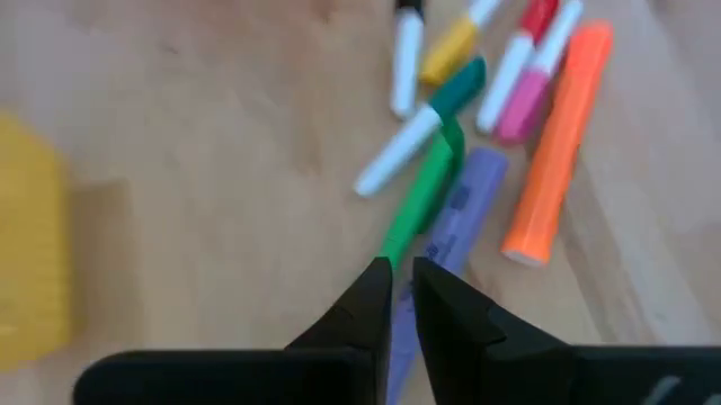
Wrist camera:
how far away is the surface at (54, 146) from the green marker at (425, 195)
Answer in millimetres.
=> 183 millimeters
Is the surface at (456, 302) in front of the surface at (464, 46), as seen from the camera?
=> Yes
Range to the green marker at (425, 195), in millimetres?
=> 159 millimeters
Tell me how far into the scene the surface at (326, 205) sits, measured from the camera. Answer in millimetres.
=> 169 millimeters
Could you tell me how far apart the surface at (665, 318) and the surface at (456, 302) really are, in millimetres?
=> 137 millimeters
